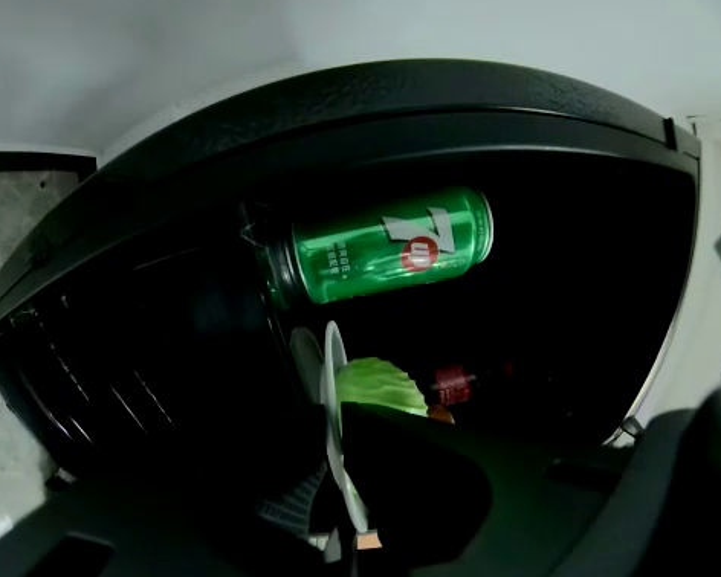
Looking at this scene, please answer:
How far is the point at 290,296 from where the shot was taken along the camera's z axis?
0.376 feet

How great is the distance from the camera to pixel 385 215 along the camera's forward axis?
107 mm

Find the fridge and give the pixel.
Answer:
(420, 124)

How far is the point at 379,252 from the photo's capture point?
10.9 cm

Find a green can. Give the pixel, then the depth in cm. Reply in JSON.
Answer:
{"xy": [382, 249], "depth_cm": 10.9}

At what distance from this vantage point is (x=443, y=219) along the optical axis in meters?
0.11

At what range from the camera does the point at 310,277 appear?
0.361 feet
